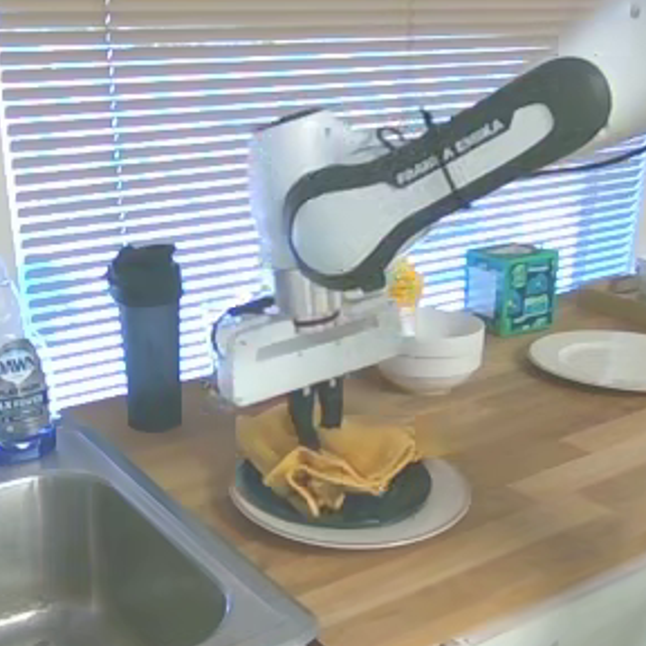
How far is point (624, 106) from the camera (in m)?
0.606
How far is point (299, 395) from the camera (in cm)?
90.6
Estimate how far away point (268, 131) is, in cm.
78.8
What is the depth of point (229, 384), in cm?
86.7
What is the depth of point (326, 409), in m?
0.925
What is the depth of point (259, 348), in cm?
86.1
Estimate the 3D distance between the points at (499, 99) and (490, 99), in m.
0.006
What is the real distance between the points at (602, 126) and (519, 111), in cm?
5.7
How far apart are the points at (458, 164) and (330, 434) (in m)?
0.354
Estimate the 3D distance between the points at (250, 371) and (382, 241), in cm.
21.6
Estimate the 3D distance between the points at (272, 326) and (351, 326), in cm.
9.2
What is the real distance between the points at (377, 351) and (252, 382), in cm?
14.6
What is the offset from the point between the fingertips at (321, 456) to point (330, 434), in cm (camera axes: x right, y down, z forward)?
0.7, -2.4, -1.9
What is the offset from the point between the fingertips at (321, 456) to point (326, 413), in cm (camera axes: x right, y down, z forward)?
0.0, -4.5, -3.1
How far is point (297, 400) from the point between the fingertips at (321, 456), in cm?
7.7
